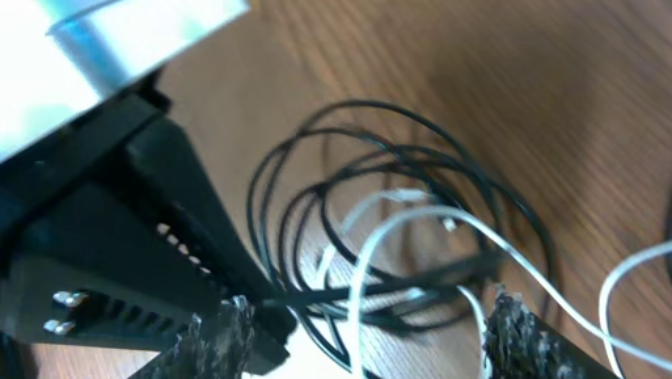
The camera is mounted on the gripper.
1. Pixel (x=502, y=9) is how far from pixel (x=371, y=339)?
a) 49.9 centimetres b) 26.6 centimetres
b)
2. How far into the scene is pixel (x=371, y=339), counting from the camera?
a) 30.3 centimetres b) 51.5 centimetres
a)
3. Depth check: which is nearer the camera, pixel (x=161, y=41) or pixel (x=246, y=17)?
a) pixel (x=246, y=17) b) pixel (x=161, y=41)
b)
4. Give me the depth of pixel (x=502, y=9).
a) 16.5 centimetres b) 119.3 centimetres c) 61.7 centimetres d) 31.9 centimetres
d)
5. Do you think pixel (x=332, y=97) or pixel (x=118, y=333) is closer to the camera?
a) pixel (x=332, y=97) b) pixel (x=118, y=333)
b)
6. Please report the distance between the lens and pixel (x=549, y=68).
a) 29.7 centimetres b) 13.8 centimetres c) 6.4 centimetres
a)
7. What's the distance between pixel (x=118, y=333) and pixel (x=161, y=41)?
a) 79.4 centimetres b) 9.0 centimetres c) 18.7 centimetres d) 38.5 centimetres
b)
